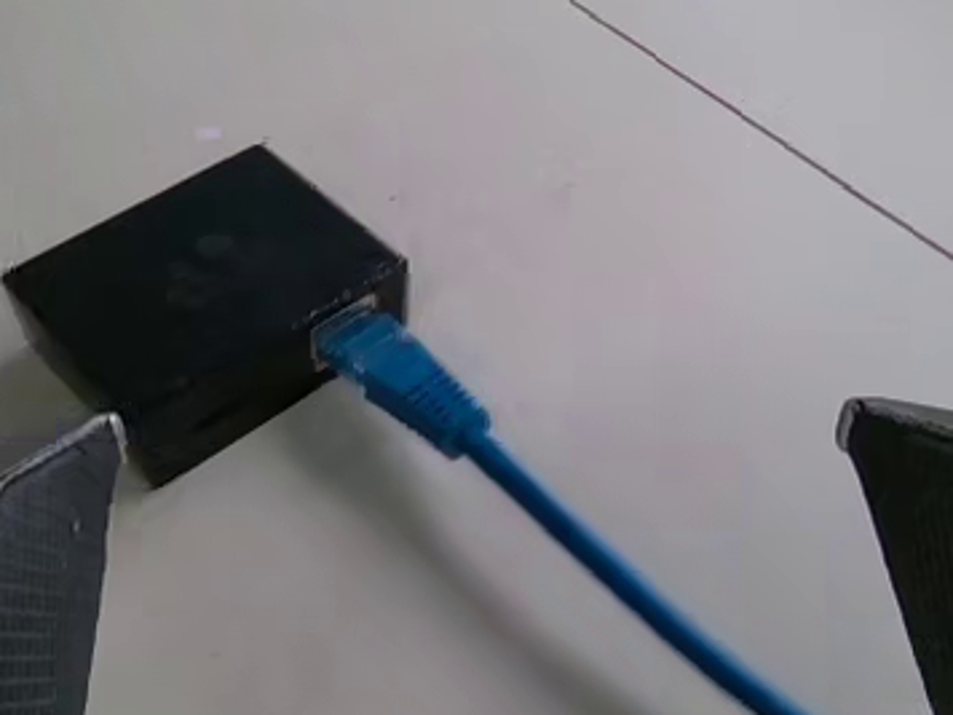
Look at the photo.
- Find the true width of the small black box.
- Around 0.058 m across.
- How far away does the small black box sit from the point where this was shot?
- Its depth is about 0.182 m.
